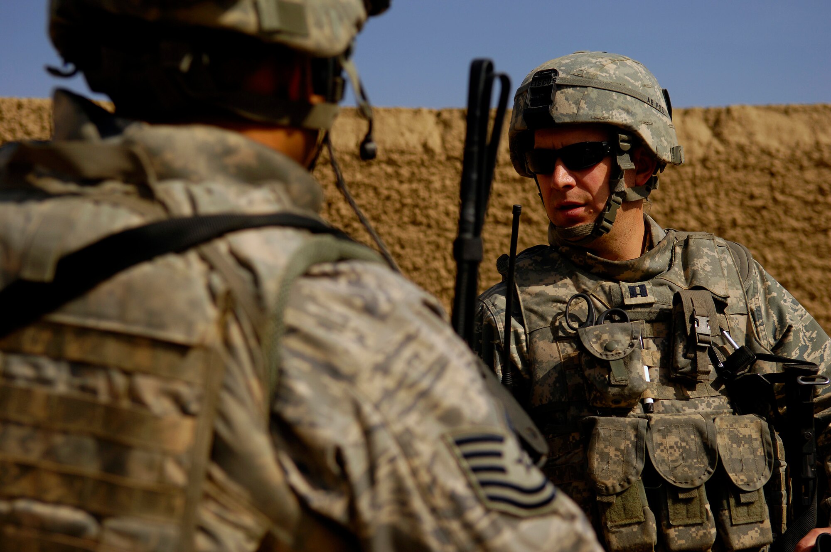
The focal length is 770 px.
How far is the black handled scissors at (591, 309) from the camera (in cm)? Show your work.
Edges: (565, 323), (626, 313)
Physical size across the view ≈ 20.8 cm
Size in pixels = √((626 - 565)² + (323 - 313)²) = 62 px
Distance from the camera = focal length × physical size / size in pixels = 770 × 20.8 / 62 = 258.3 cm
